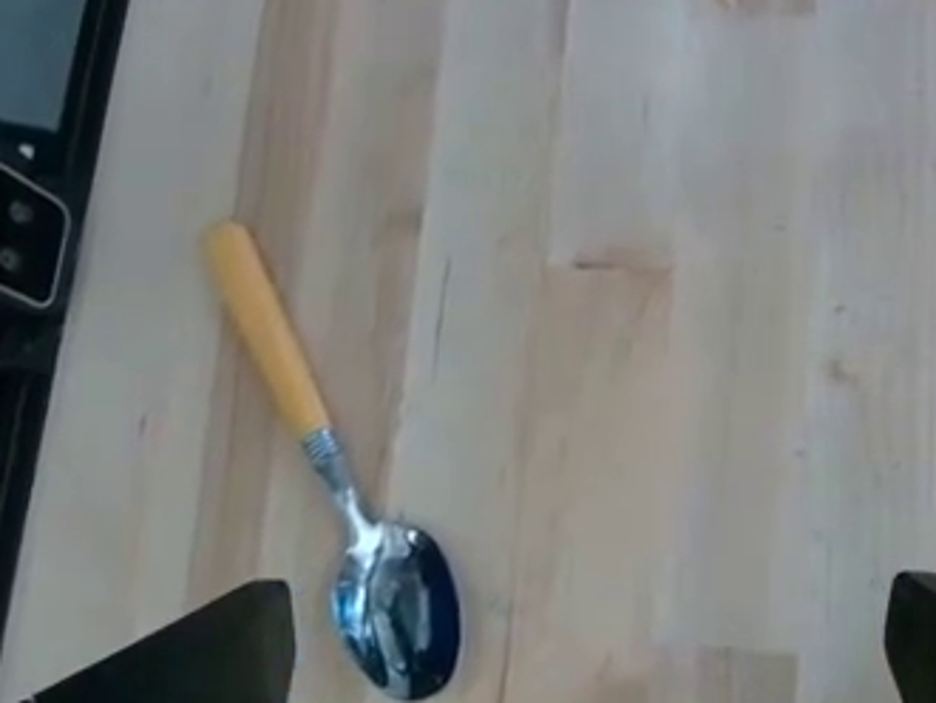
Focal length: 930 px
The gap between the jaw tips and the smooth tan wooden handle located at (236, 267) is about 27 cm.
